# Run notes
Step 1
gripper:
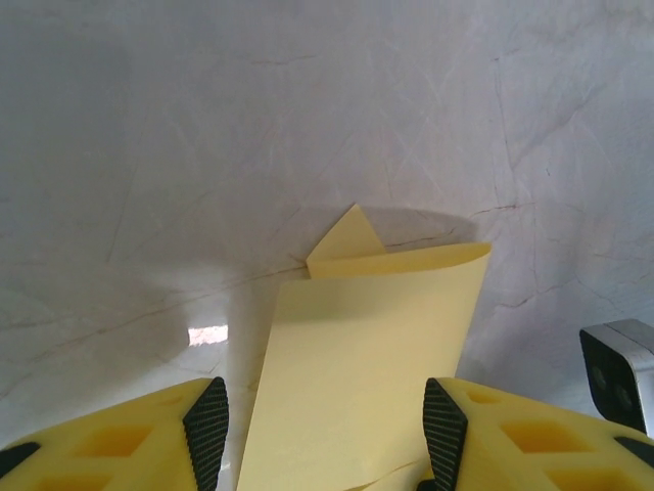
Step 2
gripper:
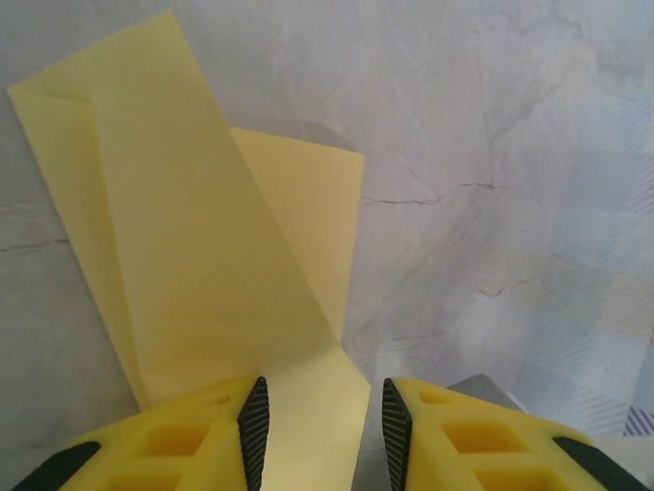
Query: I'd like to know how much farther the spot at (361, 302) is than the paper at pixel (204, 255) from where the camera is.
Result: About 4.0 centimetres
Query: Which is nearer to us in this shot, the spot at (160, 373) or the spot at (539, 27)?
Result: The spot at (160, 373)
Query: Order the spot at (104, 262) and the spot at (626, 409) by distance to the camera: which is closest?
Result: The spot at (104, 262)
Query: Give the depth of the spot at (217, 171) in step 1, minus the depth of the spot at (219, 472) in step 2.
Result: 3.7 centimetres
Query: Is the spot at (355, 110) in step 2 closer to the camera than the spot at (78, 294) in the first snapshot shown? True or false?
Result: False
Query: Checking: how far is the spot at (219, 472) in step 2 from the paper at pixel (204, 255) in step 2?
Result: About 4.3 centimetres
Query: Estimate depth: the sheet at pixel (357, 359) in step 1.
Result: About 13.6 centimetres
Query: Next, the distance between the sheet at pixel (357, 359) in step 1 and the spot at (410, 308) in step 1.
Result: About 2.6 centimetres
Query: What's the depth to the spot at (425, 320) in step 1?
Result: About 14.7 centimetres
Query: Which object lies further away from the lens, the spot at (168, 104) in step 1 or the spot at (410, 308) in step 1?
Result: The spot at (410, 308) in step 1
